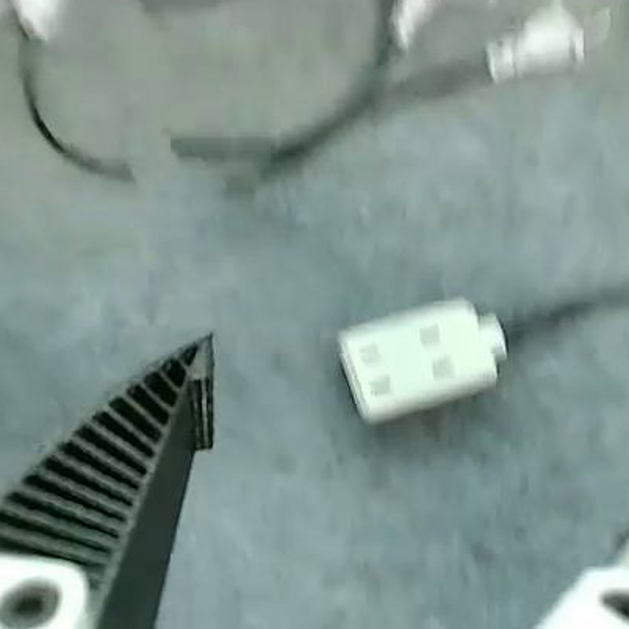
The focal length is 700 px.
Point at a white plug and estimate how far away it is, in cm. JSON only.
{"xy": [418, 359], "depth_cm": 24.5}
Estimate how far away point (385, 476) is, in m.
0.249
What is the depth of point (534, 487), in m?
0.237
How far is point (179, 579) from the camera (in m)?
0.248
